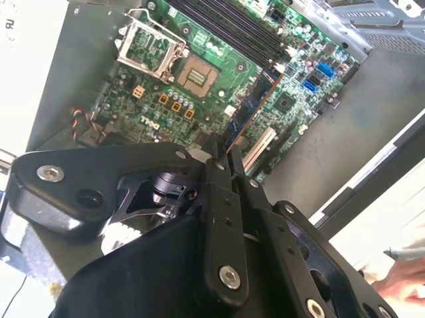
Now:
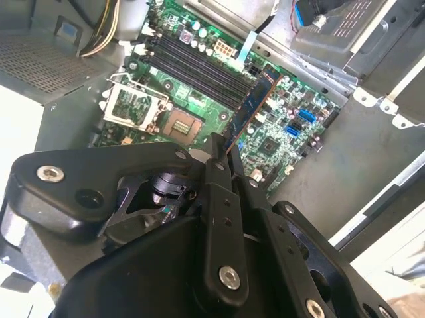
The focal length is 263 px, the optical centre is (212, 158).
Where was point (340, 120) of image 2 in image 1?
[360, 75]
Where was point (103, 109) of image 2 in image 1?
[118, 49]
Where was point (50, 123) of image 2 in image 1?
[71, 30]
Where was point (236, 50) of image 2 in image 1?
out of view
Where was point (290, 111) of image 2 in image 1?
[310, 63]
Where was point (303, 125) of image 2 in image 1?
[321, 80]
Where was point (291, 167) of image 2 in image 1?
[306, 127]
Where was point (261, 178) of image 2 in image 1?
[275, 136]
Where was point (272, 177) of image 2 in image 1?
[286, 136]
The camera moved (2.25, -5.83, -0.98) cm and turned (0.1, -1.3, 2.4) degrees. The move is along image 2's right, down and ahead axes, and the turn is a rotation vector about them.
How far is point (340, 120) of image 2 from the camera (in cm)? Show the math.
Same point in image 1: (360, 75)
Lens distortion: small
Without the rotation = (360, 75) rotated by (-0.1, 1.3, -2.4) degrees = (364, 68)
Shift in y = 68 - 120 = -52 px
Pixels from centre = 68 - 158 = -90 px
Depth = (focal length * move down - pixels from centre * move ahead) / shift = (263 * (-5.83) - (-90) * (-0.98)) / (-52) = (-1533.29 - 88.2) / (-52) = -1621.49 / (-52) = 31.2 cm
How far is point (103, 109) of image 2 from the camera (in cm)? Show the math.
Same point in image 1: (118, 49)
Lens distortion: small
Without the rotation = (118, 49) rotated by (-0.1, 1.3, -2.4) degrees = (120, 54)
Shift in y = 54 - 109 = -55 px
Pixels from centre = 54 - 158 = -104 px
Depth = (focal length * move down - pixels from centre * move ahead) / shift = (263 * (-5.83) - (-104) * (-0.98)) / (-55) = (-1533.29 - 101.92) / (-55) = -1635.21 / (-55) = 29.7 cm
